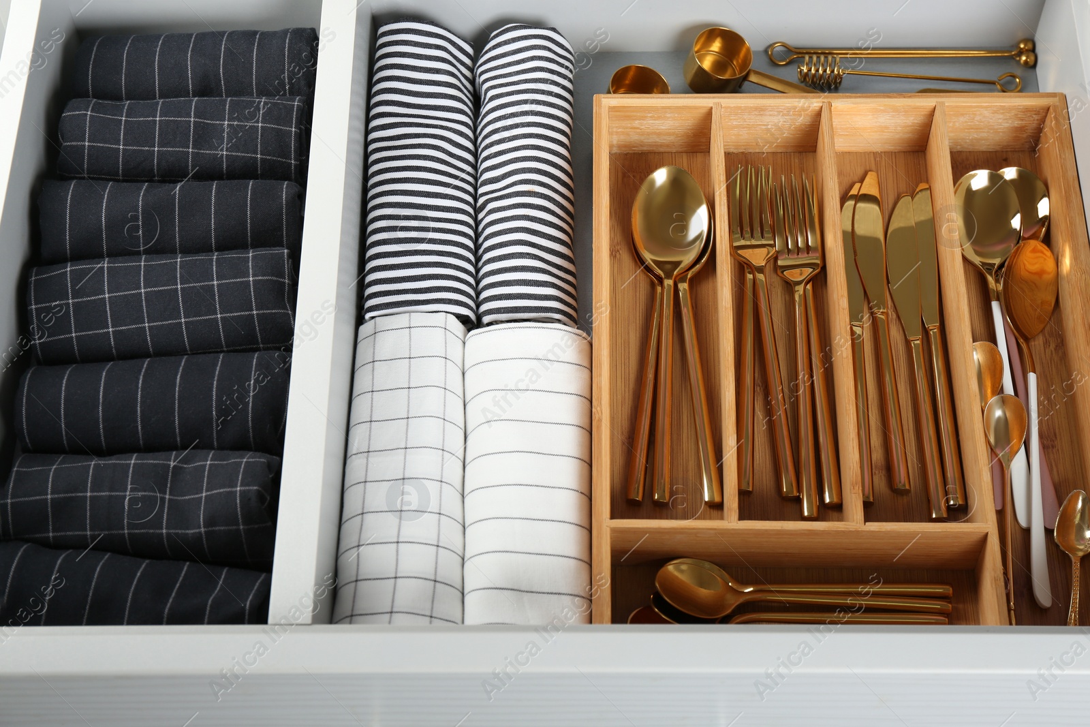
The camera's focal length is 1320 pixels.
The maximum extent of the gold fork at [799, 276] is roughly 20.1 centimeters.
The object referred to as the gold serving spoon at [1024, 325] is roughly 21.3 centimeters long.
Judging from the image, the gold knife at [937, 345] is about 18.7 centimeters long.
From the viewpoint of this photo, the gold knife at [937, 345] is 76.5 centimeters away.
